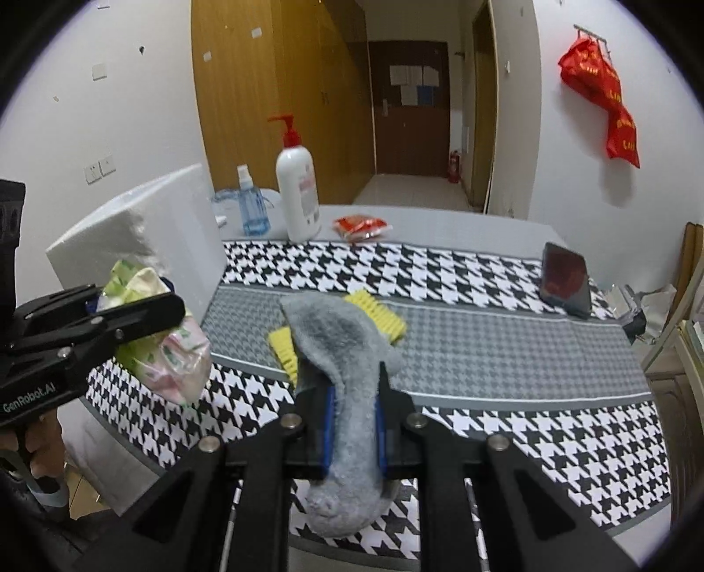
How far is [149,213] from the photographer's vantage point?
183 millimetres

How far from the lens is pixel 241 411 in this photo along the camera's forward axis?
0.637 ft

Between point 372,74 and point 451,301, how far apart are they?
152.29 inches

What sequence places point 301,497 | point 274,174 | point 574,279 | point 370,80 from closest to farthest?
1. point 301,497
2. point 574,279
3. point 274,174
4. point 370,80

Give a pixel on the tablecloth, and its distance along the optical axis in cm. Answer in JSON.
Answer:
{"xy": [506, 343], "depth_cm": 22.7}

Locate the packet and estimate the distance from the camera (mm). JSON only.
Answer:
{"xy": [176, 352], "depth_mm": 115}

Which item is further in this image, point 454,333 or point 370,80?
point 370,80

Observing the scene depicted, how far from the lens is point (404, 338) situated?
0.807 ft

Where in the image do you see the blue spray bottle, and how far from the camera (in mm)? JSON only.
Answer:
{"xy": [250, 203], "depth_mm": 420}

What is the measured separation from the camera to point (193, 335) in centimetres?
12.3

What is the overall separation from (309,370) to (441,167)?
394.3 cm

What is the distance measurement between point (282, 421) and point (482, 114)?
2840 mm

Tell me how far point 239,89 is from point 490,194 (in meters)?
1.858

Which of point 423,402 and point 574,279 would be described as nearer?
point 423,402

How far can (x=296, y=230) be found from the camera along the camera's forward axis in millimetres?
394

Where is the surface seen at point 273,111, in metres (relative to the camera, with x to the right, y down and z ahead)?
(-0.422, -1.004, 1.145)

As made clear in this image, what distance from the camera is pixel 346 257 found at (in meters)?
0.365

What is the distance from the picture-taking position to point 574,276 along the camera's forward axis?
279 mm

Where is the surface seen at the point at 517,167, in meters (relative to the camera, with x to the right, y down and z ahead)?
(0.915, -0.734, 1.163)

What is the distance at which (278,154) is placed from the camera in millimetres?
1313
